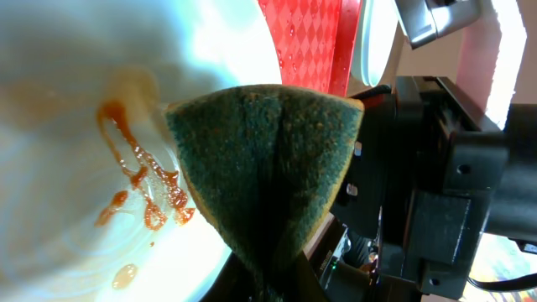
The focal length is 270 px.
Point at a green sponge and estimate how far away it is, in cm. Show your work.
Location: (265, 135)
Opposite edges: (180, 159), (333, 199)
Apparent size = √((333 - 180)² + (199 - 159)²) = 158 px
True size ≈ 3.9 cm
Distance from the camera = focal length · true size / apparent size = 270 · 3.9 / 158 = 6.7 cm
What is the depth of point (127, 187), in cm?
10.3
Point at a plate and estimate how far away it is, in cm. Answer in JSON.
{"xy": [189, 47], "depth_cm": 11.0}
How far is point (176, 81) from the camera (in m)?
0.110
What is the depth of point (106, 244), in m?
0.102
